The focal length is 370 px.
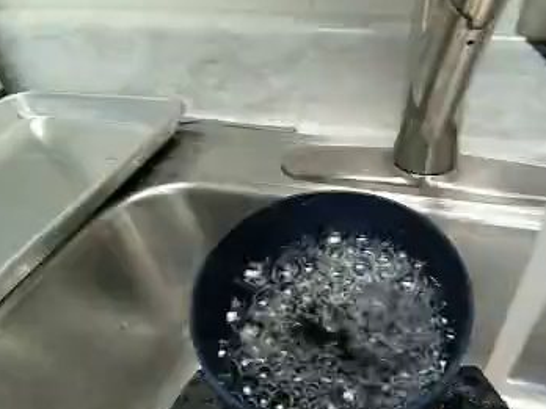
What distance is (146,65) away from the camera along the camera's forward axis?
1.538 ft

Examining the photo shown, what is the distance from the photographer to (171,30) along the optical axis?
440 millimetres

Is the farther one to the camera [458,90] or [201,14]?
[201,14]

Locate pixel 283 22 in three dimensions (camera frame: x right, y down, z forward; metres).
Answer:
(0.013, -0.169, 0.403)

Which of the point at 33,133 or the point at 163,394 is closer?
the point at 163,394

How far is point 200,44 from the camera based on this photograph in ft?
1.43

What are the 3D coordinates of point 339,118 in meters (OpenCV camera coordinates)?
(0.072, -0.089, 0.418)

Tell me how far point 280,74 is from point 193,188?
0.493ft

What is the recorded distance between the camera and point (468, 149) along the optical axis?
36.5cm

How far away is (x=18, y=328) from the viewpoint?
0.29 m

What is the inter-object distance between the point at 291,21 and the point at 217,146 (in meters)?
0.14

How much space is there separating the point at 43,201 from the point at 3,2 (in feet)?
0.95

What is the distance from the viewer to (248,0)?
422 mm

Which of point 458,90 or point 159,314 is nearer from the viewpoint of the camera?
point 458,90

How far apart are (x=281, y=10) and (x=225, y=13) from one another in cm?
5.8

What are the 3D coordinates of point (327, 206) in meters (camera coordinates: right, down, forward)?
(0.019, 0.001, 0.130)

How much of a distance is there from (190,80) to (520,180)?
35.1 cm

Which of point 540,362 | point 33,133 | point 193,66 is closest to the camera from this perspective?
point 540,362

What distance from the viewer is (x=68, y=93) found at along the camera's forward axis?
507 mm

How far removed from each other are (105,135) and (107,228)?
0.15 m

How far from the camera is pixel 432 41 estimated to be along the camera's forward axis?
0.24 meters

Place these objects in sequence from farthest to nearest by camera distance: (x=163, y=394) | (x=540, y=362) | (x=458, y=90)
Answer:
(x=163, y=394) → (x=540, y=362) → (x=458, y=90)

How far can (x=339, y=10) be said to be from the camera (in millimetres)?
393
